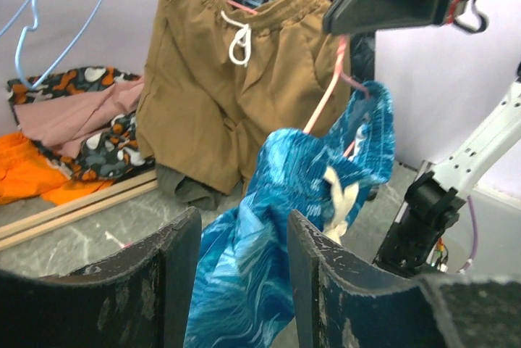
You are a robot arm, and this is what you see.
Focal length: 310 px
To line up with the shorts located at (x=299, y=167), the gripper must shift right.
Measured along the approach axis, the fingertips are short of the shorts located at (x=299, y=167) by 5.8 centimeters.
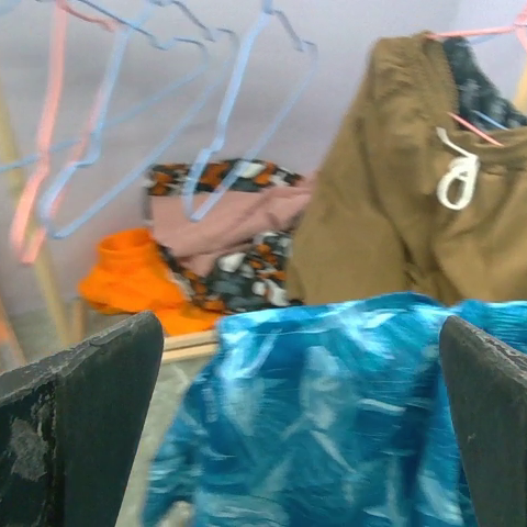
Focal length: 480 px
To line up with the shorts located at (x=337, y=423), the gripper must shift right.
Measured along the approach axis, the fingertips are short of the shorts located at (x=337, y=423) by 3.6 centimeters.
